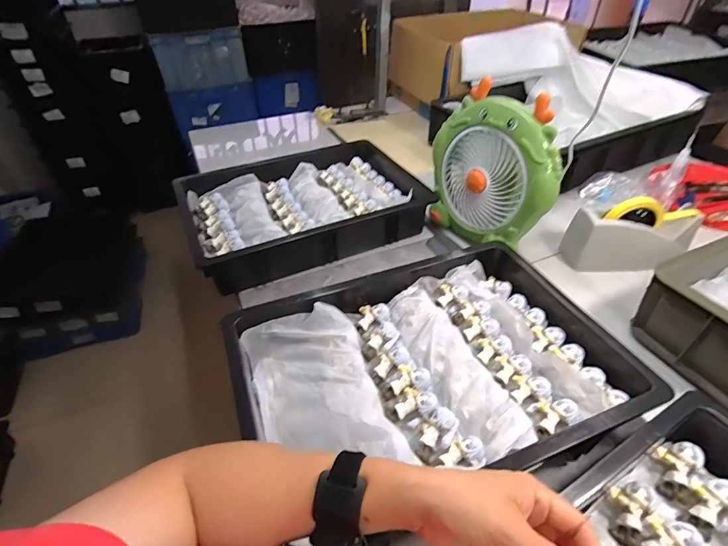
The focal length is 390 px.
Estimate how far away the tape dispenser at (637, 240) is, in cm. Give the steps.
Edges: (562, 238), (691, 243)
Actual size: about 22.4 cm
Size in the image = sqrt((691 - 562)^2 + (243 - 238)^2) = 129 px
Distance from the camera = focal length * actual size / size in the image = 390 * 22.4 / 129 = 67.7 cm
